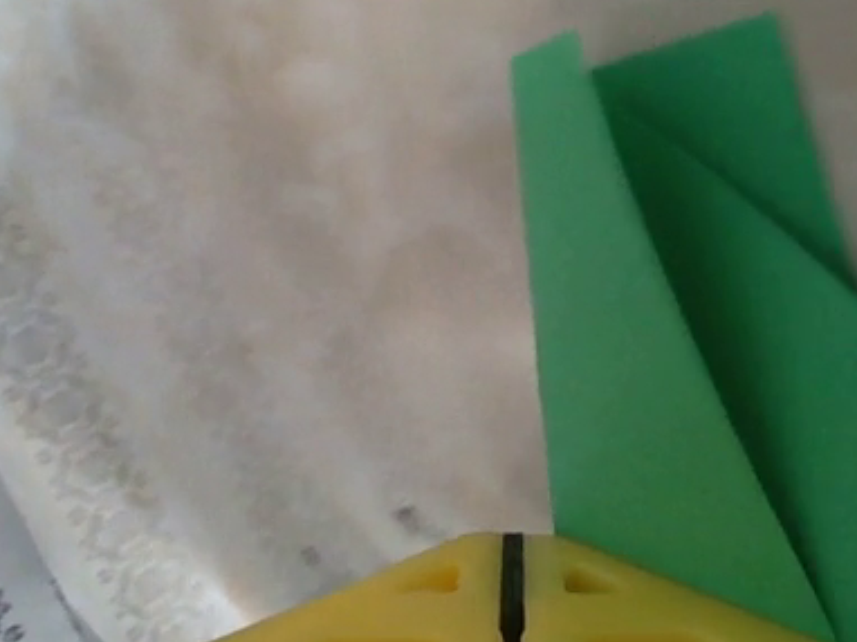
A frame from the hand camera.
left/right shift for the green sheet seen at (752,438) (mm; count right as positive):
18
the green sheet seen at (752,438) up/down offset (gripper frame) (mm; count up as positive):
30
